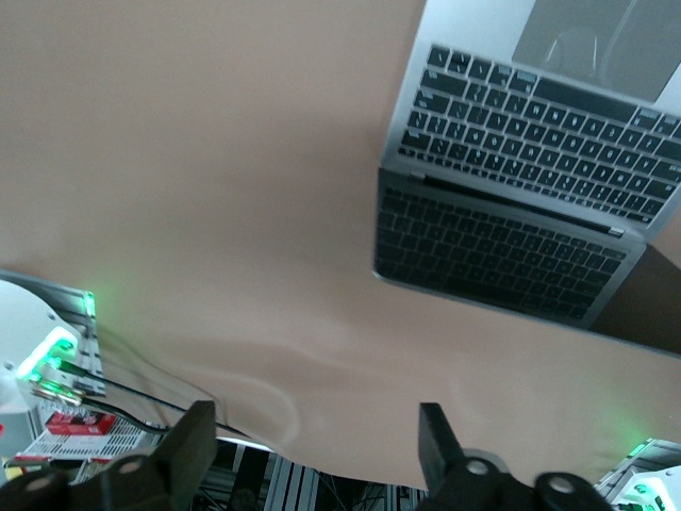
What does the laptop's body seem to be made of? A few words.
Silver-grey metal, probably aluminium
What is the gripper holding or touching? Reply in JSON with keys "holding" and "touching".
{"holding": null, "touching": null}
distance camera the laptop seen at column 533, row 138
38.8 cm
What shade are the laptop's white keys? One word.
Black
